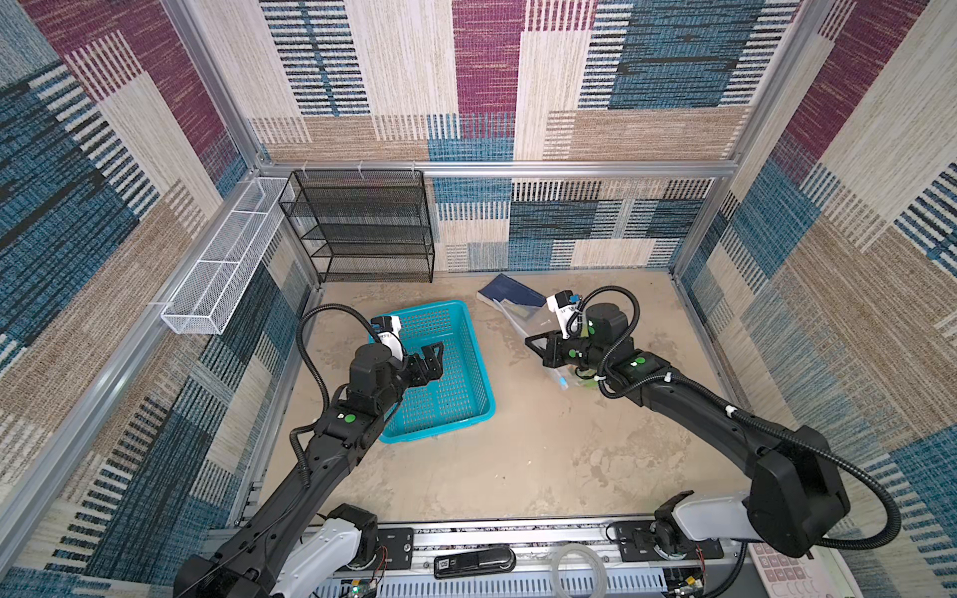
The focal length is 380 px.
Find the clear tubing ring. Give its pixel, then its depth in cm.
(565, 547), 71.7 cm
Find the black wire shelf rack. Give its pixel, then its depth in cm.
(355, 226), 112.0 cm
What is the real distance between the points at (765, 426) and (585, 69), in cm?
74.3
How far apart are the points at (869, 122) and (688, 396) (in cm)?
57.2
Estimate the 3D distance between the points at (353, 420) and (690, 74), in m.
0.961
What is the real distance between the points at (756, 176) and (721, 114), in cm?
16.8
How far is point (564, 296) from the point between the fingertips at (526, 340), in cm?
13.8
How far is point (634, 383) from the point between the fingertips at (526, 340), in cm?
26.3
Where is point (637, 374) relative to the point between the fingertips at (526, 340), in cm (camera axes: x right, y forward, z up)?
14.9, -21.7, -3.7
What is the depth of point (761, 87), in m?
0.836
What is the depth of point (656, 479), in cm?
83.2
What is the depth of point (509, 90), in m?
0.827
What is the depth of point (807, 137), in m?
0.759
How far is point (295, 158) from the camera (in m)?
0.944
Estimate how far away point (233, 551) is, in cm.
41.2
